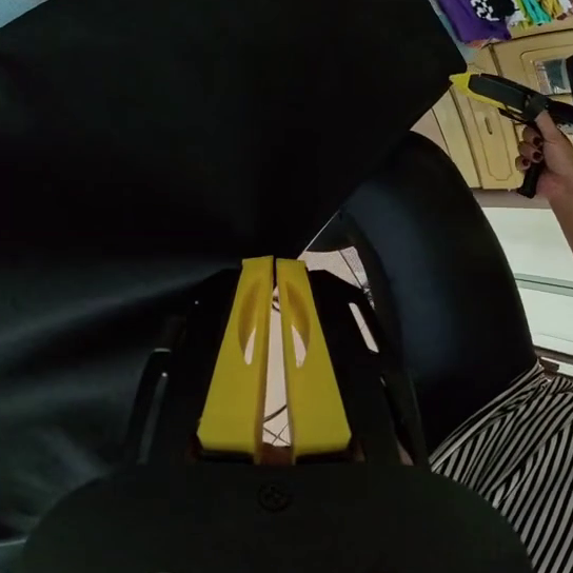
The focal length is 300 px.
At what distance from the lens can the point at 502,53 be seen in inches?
41.75

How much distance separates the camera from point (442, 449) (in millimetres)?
351

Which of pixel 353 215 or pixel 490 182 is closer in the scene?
pixel 353 215

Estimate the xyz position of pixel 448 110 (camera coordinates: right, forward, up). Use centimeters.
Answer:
(109.5, 160.2, 116.3)

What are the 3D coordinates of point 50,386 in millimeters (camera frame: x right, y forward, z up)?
(-178, 174, -78)

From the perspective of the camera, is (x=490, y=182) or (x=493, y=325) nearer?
(x=493, y=325)

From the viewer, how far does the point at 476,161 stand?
5.784 feet

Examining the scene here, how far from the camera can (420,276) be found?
1.347 feet

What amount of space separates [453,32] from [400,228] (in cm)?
49.2

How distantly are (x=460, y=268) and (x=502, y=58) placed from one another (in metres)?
1.725

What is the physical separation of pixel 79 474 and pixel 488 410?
504 mm

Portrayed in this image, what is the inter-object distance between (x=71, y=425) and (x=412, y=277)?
1.468ft

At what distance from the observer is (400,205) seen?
0.402 metres

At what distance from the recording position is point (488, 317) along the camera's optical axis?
0.383 metres

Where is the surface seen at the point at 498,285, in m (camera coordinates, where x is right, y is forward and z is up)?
(0.322, 0.384, -0.002)

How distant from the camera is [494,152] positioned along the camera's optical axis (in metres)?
1.599

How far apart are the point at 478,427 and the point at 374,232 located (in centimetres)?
33.1

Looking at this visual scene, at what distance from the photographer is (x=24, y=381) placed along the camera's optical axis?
16.1 centimetres

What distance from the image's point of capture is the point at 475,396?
0.380 meters

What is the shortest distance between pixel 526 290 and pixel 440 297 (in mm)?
2479
